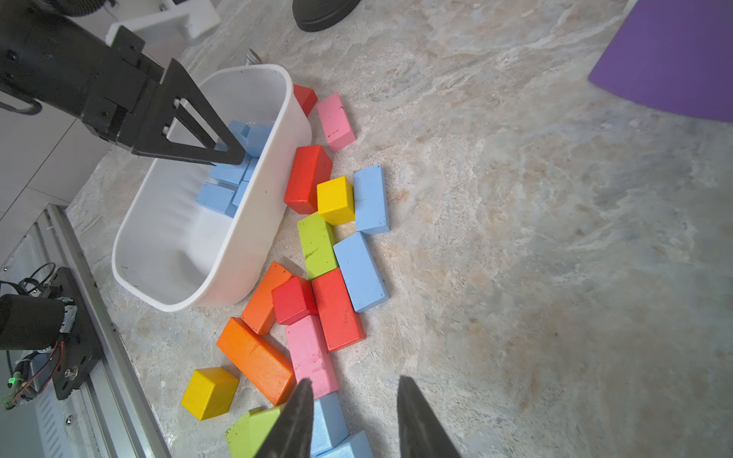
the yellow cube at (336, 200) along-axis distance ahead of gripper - 16 centimeters
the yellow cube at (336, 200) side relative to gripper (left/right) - left
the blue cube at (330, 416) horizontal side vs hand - left
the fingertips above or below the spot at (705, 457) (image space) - above
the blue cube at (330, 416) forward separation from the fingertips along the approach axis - 5 centimeters
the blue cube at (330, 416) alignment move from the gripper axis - left: 2 centimeters, down: 10 centimeters
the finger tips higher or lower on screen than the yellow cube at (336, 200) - lower
